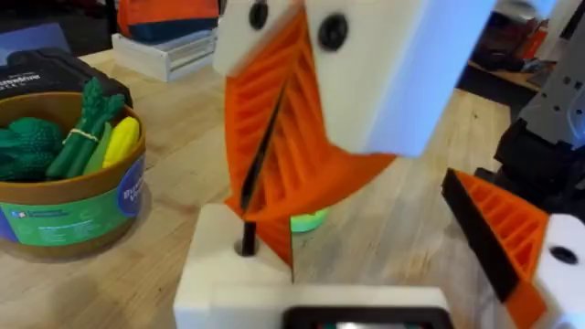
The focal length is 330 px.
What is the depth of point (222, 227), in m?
0.132
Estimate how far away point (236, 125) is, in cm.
15.3
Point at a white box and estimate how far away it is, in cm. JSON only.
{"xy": [164, 55], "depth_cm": 55.8}
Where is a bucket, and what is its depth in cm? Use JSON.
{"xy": [65, 182], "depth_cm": 23.5}
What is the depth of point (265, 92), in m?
0.142
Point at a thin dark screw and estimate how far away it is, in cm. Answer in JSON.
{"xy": [249, 239], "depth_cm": 13.2}
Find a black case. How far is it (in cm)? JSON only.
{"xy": [55, 68], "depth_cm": 43.1}
